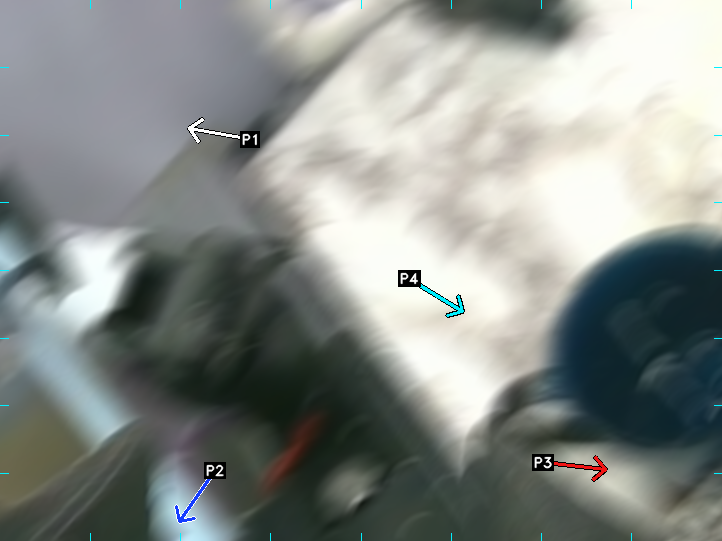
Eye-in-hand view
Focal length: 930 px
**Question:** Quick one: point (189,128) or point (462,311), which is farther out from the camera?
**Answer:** point (189,128)

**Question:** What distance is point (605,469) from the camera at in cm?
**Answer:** 44.7 cm

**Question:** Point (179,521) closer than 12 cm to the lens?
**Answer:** no

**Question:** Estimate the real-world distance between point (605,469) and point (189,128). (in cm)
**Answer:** 48.1 cm

